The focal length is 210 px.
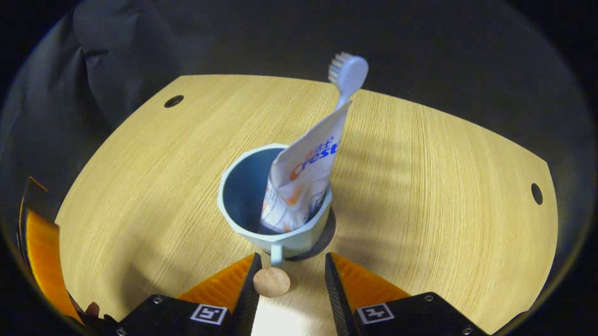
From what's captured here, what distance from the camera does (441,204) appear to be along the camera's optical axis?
204 mm

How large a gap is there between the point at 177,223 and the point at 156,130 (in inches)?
9.44

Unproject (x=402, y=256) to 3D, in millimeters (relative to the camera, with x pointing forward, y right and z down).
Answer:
(175, 110, 105)

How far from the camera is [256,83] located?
37.4 centimetres

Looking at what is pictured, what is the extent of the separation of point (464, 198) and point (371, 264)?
167 mm

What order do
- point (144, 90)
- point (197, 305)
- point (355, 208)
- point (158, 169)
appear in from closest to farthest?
point (197, 305) → point (355, 208) → point (158, 169) → point (144, 90)

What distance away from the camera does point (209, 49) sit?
32.0 cm

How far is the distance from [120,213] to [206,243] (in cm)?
18.0

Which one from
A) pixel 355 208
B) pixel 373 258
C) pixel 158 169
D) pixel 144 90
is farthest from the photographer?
pixel 144 90

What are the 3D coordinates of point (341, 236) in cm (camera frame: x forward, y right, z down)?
(19.5, 4.4, 8.0)

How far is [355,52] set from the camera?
24.9 cm

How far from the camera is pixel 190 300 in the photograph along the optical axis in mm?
69

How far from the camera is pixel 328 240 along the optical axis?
0.628 feet

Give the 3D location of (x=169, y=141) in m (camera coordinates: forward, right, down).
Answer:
(0.304, -0.228, -0.055)

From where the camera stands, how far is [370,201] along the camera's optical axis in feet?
0.710

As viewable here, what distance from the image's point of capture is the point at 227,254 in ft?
0.624

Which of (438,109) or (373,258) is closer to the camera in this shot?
(373,258)

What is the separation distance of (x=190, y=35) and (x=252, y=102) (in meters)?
0.230

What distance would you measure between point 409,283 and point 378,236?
0.072m

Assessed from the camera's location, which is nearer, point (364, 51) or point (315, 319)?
point (315, 319)

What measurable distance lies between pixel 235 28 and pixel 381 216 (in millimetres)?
390

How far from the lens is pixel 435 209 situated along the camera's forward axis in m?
0.202

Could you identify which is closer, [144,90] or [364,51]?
[364,51]
